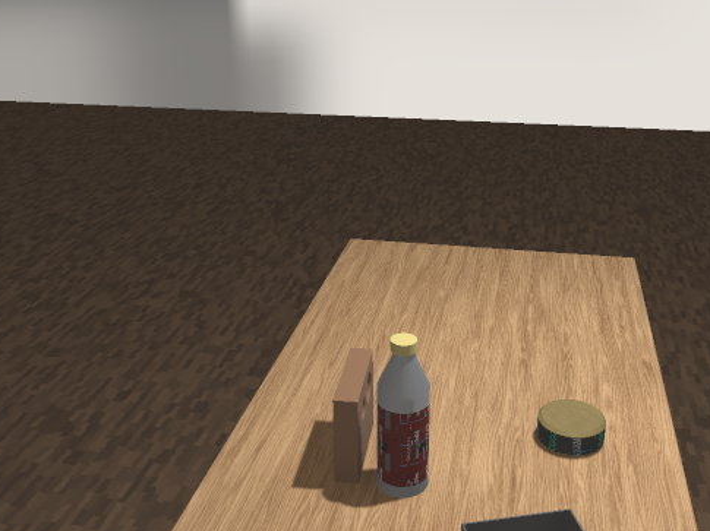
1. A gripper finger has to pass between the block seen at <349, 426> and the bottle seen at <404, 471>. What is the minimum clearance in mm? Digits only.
21
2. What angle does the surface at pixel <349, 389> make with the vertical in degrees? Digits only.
90
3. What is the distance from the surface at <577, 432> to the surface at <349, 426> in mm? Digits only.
286
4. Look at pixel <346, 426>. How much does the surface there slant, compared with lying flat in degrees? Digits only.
90
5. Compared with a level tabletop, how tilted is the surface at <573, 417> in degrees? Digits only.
0
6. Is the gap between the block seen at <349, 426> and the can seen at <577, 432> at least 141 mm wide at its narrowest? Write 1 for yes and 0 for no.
1
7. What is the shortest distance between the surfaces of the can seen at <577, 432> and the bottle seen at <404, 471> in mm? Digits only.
161
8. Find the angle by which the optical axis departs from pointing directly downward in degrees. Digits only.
67
